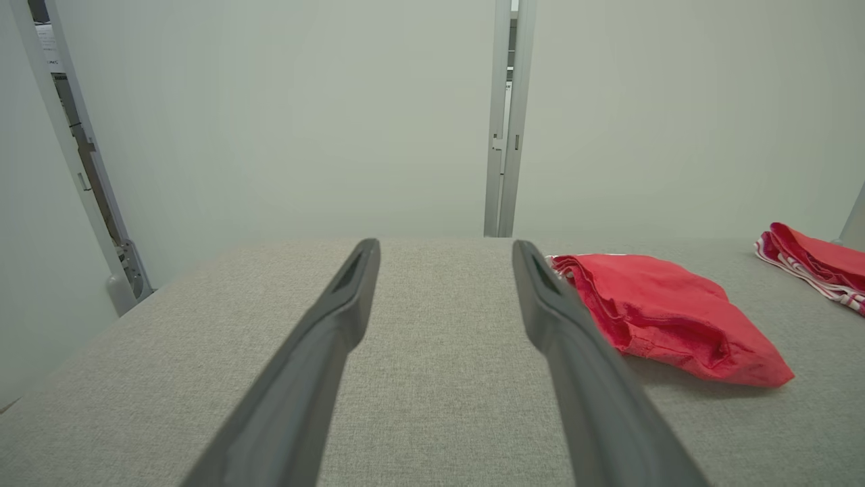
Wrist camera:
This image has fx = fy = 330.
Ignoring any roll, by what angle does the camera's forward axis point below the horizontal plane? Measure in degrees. 29°.
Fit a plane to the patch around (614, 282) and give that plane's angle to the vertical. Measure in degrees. 76°.
